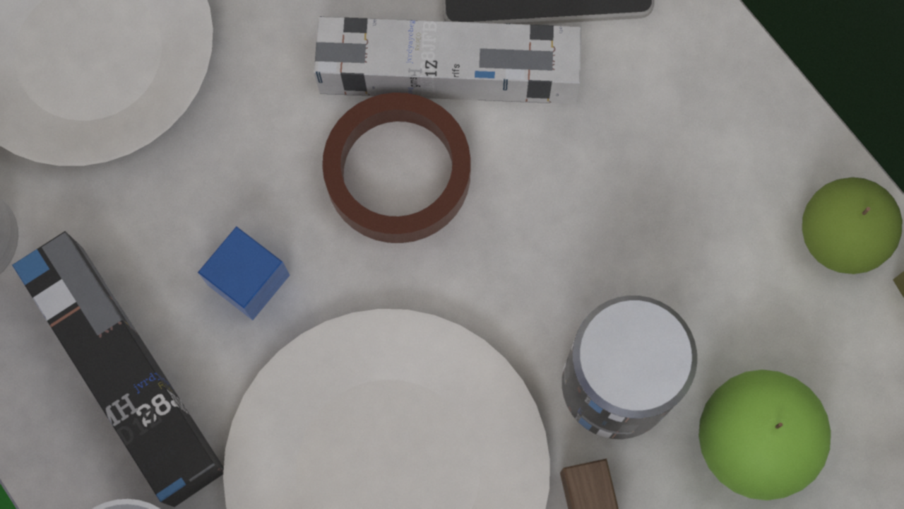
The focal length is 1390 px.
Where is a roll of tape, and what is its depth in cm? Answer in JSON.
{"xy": [380, 115], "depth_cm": 95.9}
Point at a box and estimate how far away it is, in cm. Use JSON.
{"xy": [448, 59], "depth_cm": 94.4}
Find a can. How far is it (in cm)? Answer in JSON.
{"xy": [628, 367], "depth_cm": 82.0}
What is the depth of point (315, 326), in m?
0.940
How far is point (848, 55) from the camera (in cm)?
128.9
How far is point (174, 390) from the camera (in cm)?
92.6
